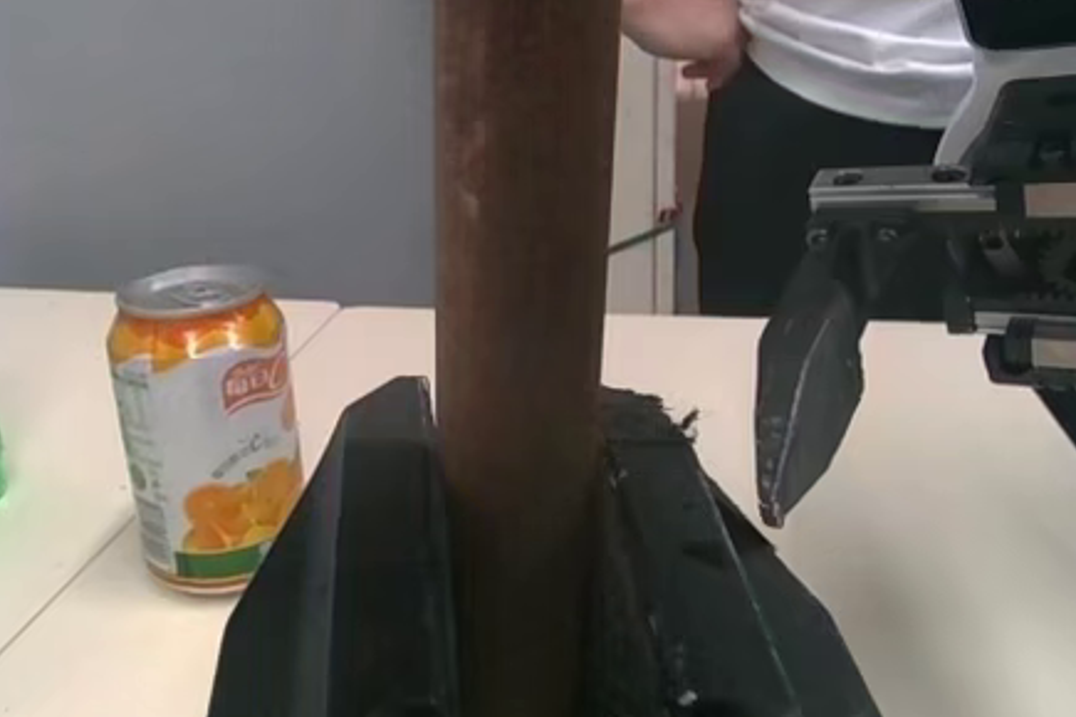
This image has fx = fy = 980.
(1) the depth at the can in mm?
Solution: roughly 323mm
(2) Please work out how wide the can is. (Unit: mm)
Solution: roughly 60mm
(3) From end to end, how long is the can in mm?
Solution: roughly 118mm
